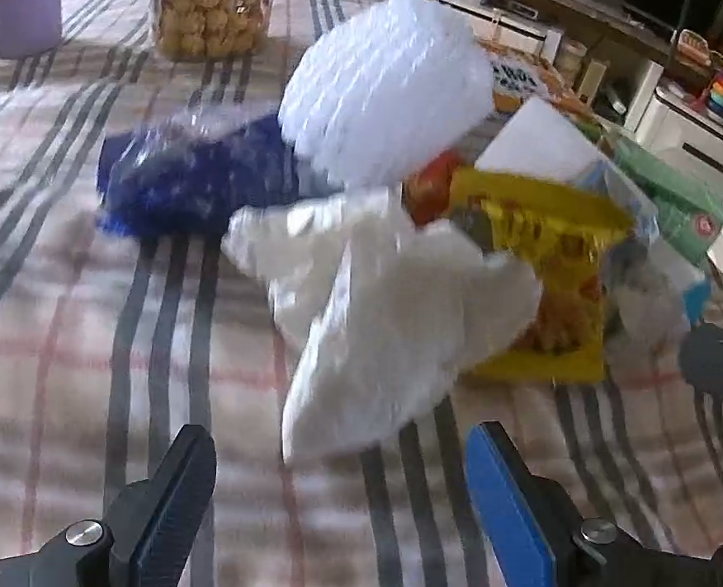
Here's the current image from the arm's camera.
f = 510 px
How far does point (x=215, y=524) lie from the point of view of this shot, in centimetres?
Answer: about 12.4 centimetres
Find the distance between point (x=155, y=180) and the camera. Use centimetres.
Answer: about 16.2 centimetres
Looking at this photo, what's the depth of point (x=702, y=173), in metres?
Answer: about 1.364 metres
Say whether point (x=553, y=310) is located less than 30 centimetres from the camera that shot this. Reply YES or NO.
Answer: YES
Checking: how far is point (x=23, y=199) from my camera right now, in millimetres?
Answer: about 188 millimetres
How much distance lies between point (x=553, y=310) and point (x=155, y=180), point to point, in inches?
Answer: about 5.4 inches
